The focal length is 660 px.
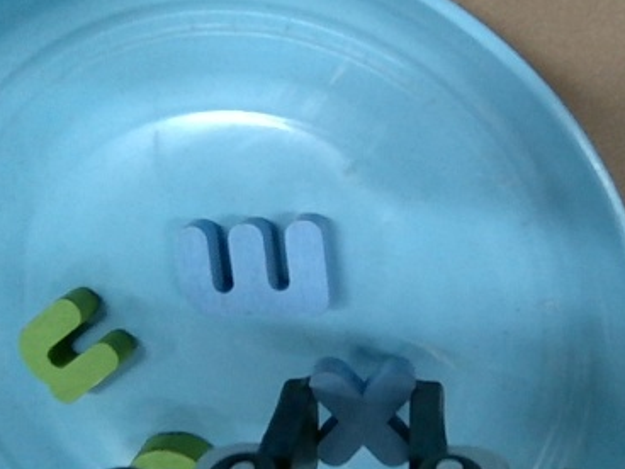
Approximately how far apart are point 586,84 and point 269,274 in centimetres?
8.9

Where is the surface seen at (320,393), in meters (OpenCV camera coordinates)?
(0.002, 0.037, 0.158)

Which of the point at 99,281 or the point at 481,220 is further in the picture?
the point at 99,281

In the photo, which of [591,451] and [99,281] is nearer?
[591,451]

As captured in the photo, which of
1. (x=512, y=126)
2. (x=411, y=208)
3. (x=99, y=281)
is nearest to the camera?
(x=512, y=126)

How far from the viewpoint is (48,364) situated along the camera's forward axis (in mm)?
181

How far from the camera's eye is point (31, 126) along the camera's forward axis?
0.558 ft

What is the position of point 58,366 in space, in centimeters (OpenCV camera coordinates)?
(-6.4, 3.3, 18.1)

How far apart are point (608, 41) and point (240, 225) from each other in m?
0.097

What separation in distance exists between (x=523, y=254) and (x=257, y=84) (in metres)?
0.076

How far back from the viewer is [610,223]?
0.131 m

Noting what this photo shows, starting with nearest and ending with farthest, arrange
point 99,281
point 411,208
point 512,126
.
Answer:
1. point 512,126
2. point 411,208
3. point 99,281

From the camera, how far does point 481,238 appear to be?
6.19 inches

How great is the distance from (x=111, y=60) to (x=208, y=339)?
74mm

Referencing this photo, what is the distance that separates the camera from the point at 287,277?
0.167m

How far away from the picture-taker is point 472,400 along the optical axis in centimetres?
17.0

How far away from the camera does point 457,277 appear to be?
0.532 ft

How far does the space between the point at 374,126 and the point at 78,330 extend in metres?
0.097

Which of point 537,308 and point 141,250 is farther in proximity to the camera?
point 141,250

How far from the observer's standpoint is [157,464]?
18.4 centimetres

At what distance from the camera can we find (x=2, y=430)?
0.649 feet

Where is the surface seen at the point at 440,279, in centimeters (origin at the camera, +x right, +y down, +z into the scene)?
(3.2, 1.1, 16.3)

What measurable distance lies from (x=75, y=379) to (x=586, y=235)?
132 mm
